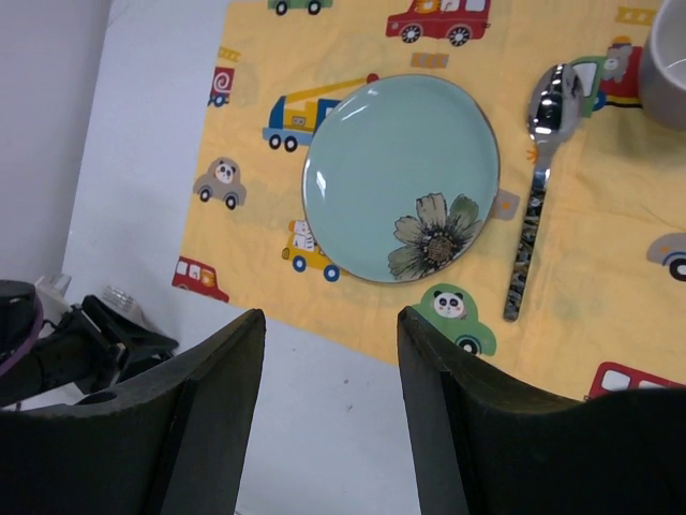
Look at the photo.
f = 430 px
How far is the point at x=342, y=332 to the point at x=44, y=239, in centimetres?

Looks like 54.0 cm.

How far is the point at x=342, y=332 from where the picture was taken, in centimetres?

Depth: 44.1 cm.

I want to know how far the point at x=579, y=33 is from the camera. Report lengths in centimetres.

34.7 cm, roughly.

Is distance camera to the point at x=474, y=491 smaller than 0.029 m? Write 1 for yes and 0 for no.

0

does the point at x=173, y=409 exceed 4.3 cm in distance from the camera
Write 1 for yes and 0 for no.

1

